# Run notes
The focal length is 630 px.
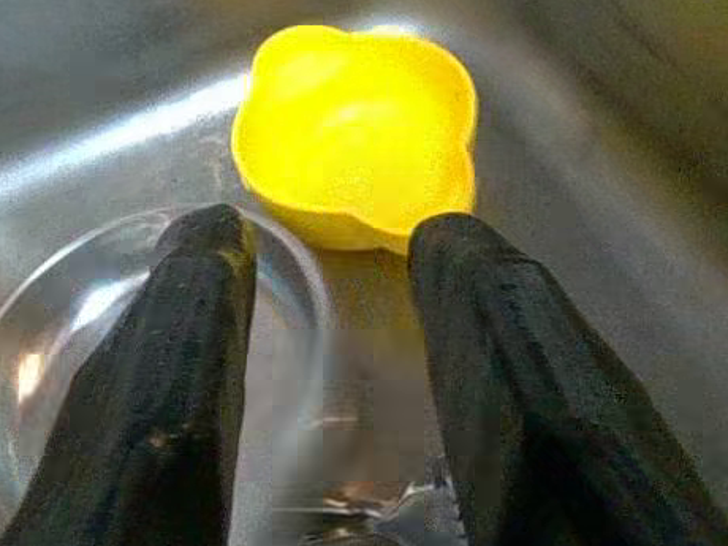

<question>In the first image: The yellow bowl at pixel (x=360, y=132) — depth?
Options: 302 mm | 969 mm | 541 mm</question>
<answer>302 mm</answer>
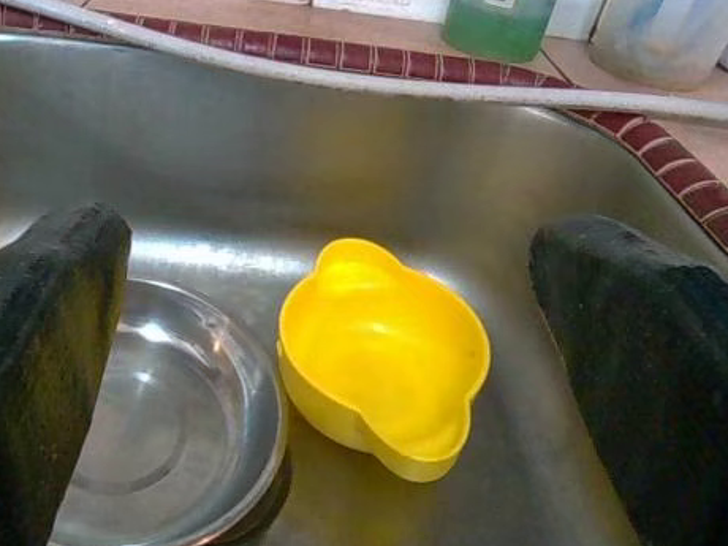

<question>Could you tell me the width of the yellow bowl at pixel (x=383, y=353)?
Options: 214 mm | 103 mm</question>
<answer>103 mm</answer>
